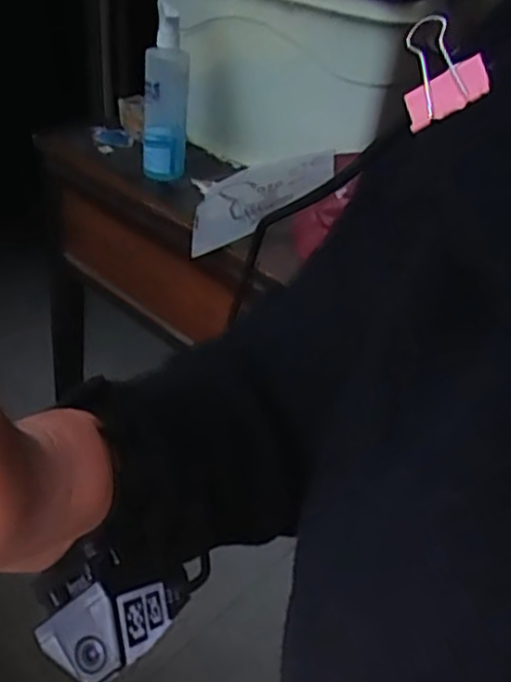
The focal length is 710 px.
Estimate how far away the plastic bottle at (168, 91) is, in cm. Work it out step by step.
Edge pixels: (168, 5), (163, 183)
Actual size ≈ 26.1 cm
Size in the image = √((168 - 163)² + (183 - 5)²) = 178 px
Distance from the camera = focal length · actual size / size in the image = 710 · 26.1 / 178 = 104.1 cm
